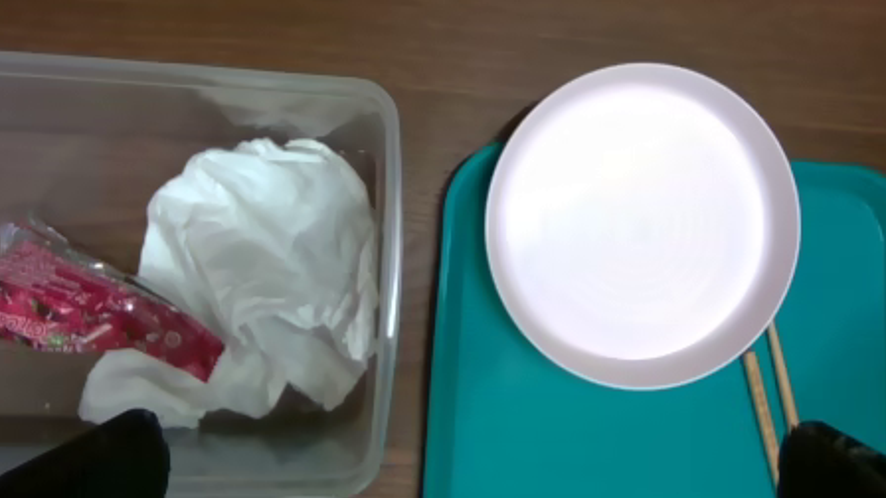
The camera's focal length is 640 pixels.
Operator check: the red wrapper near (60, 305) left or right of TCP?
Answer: left
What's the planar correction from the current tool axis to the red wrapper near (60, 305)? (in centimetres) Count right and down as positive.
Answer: -21.3, 11.0
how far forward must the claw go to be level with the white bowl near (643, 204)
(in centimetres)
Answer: 28.4
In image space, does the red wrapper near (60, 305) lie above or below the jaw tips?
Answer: Above
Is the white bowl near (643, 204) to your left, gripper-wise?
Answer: No
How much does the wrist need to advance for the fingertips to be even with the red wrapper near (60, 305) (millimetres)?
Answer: 202
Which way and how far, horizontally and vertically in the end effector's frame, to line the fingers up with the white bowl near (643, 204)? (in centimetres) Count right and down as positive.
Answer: 10.1, 9.0
